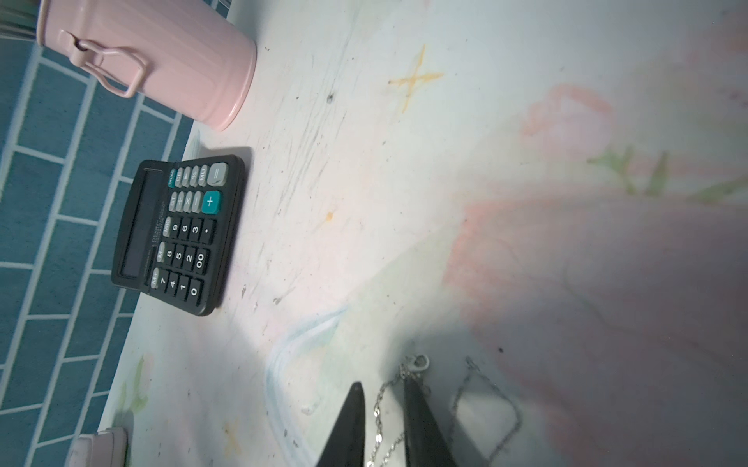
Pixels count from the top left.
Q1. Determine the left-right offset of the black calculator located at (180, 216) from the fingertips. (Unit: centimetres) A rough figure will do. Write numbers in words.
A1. Seventeen centimetres left.

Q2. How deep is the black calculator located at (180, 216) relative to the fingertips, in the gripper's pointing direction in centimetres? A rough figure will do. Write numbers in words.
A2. Fifteen centimetres.

